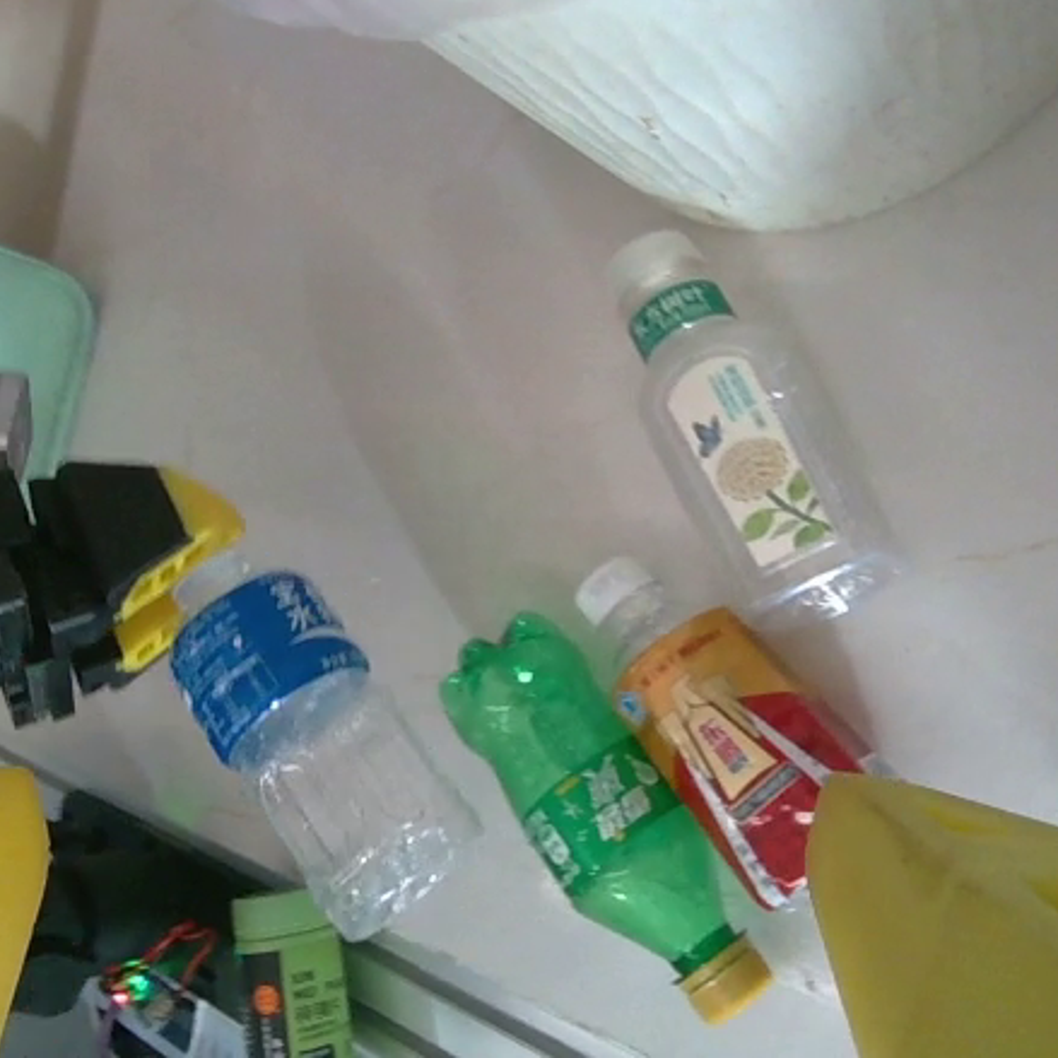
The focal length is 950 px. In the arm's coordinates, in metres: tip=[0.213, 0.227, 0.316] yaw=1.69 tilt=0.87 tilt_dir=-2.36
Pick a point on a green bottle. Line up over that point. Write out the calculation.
Green bottle: pixel (625, 851)
Spot straight below the gripper: (923, 703)
Offset right in the picture: about -0.094 m
Offset up in the picture: about -0.053 m
Picture right, in the arm's axes = (cos(yaw), sin(yaw)) = (cos(1.69), sin(1.69)) = (-0.119, 0.993)
Picture up, in the arm's axes = (-sin(yaw), cos(yaw)) = (-0.993, -0.119)
Move = offset right * picture right + offset up * picture up = -0.094 * (-0.119, 0.993) + (-0.053) * (-0.993, -0.119) = (0.064, -0.087) m
Goal = tip + move = (0.213, 0.227) + (0.064, -0.087) = (0.277, 0.140) m
Distance to move = sqrt(0.064^2 + (-0.087)^2) = 0.108 m
Lined up before the move (within 0.02 m)? 0.108 >= 0.02, so no
